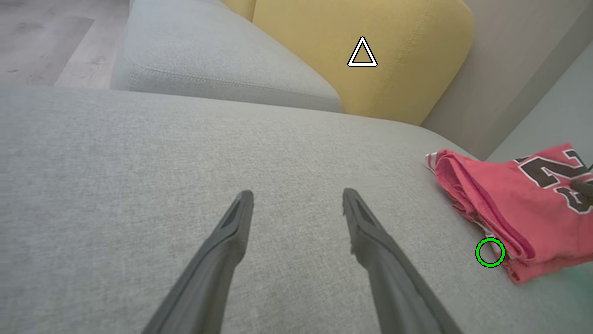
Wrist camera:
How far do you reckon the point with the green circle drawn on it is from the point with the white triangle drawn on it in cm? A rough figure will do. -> 63 cm
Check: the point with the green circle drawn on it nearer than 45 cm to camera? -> yes
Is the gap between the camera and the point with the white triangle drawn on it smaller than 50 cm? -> no
